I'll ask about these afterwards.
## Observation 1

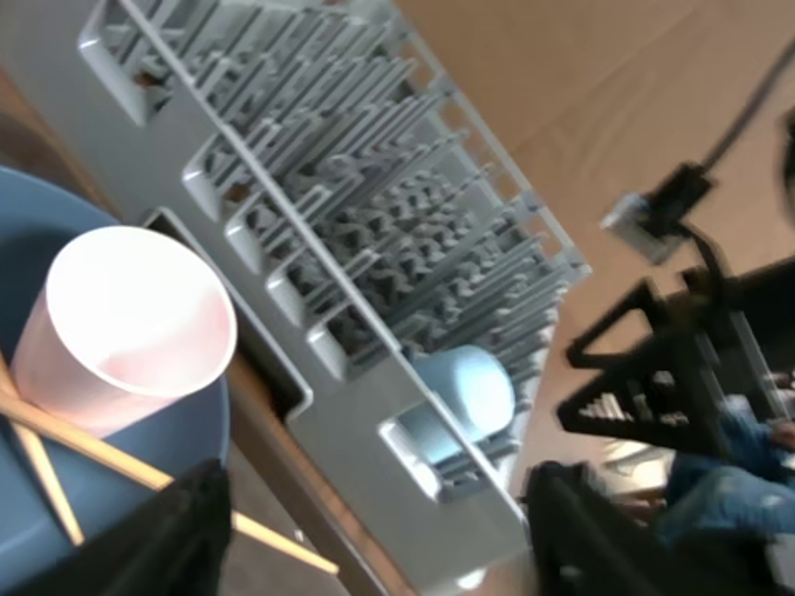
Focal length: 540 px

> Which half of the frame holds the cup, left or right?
left
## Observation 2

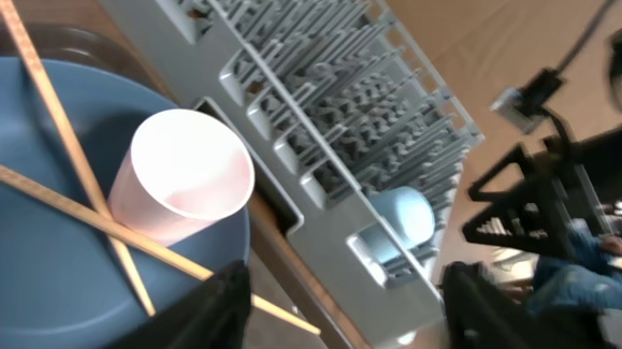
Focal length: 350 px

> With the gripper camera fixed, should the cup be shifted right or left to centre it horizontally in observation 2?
right
